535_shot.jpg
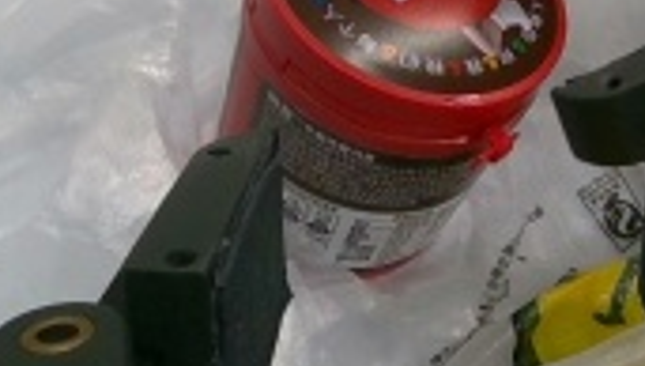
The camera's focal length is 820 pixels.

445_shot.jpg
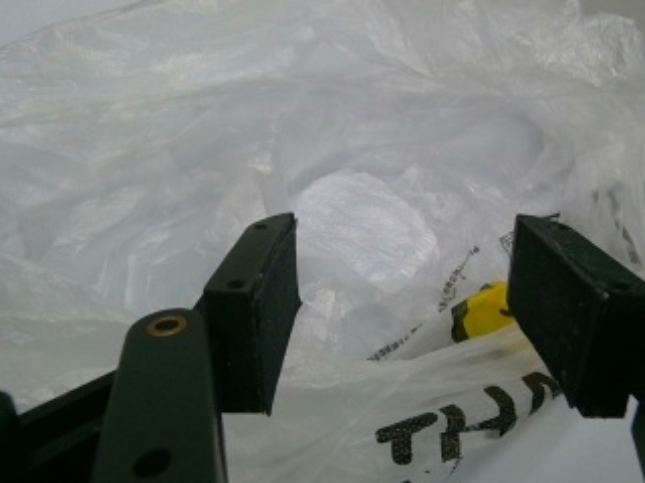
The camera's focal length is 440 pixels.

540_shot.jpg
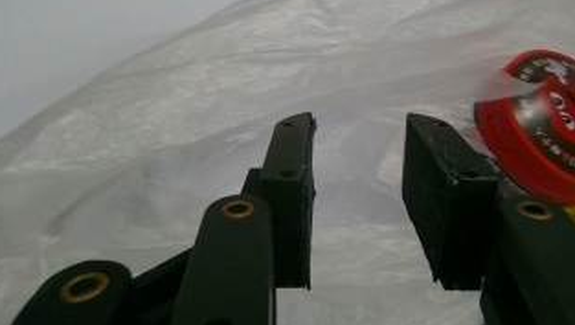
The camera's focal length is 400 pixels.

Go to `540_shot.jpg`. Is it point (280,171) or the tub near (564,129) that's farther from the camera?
tub near (564,129)
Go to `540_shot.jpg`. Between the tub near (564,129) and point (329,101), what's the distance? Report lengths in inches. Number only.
4.1
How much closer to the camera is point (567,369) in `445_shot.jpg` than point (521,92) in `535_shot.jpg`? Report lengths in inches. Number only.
2.9
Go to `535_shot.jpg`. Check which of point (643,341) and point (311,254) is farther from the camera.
point (311,254)
